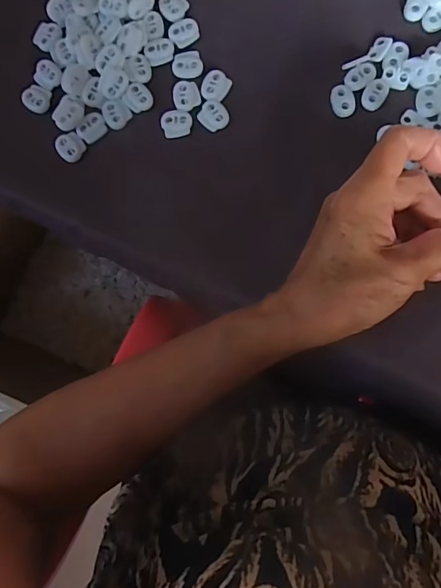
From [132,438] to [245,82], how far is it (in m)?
0.25

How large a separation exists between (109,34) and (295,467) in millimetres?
330

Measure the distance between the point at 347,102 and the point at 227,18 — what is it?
0.11 m

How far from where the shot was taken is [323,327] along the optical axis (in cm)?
24.3

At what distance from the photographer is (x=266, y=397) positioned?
34.4 cm

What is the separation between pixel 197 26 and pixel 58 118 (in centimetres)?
12.4

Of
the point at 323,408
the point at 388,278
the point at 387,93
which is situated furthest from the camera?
the point at 323,408

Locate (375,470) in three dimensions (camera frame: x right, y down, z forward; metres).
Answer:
(0.100, 0.114, 0.287)

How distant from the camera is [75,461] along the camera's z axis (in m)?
0.26

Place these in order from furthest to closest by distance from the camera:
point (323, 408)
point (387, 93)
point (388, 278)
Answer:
point (323, 408) > point (387, 93) > point (388, 278)

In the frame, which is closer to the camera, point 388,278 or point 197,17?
point 388,278

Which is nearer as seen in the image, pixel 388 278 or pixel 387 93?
pixel 388 278

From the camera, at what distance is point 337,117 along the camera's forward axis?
309mm

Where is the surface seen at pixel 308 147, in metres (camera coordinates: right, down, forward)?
(0.061, -0.101, 0.308)

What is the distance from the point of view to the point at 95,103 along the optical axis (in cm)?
33.0

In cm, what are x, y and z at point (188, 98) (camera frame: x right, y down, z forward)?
(-2.3, -14.2, 32.2)

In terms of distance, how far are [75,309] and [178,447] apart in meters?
0.53

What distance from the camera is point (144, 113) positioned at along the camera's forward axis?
325 millimetres

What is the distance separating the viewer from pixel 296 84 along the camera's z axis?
31.5 cm

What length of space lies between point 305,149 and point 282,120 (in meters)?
0.03

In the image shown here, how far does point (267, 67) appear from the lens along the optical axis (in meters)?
0.32

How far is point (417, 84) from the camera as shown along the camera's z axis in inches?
11.96

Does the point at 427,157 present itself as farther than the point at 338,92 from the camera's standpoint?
No
